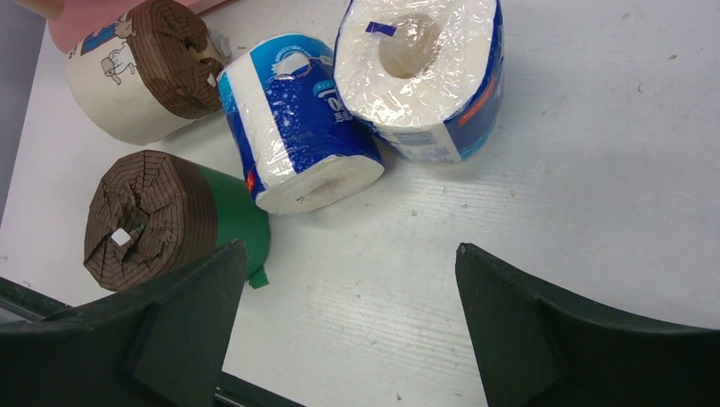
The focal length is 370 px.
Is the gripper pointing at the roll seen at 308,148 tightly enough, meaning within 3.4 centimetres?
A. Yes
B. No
B.
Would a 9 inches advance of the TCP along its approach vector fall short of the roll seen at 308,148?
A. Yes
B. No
B.
